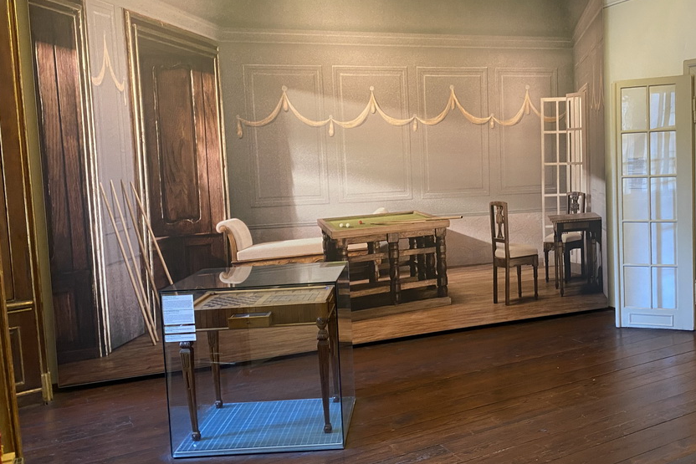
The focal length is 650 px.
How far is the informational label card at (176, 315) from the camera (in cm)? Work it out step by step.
Edge pixels: (178, 294), (178, 342)
Actual span ≈ 24.9 cm
Span in pixels = 342 - 294 = 48 px
Distance from the camera = focal length * actual span / span in pixels = 650 * 24.9 / 48 = 337.2 cm
